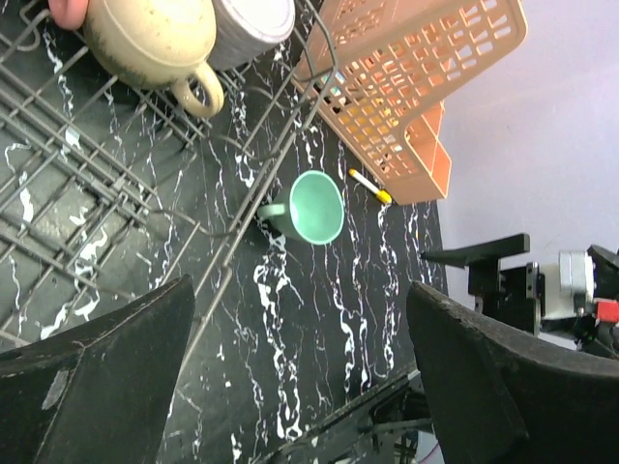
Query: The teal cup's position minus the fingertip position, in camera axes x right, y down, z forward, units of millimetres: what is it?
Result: 6, -48, 341
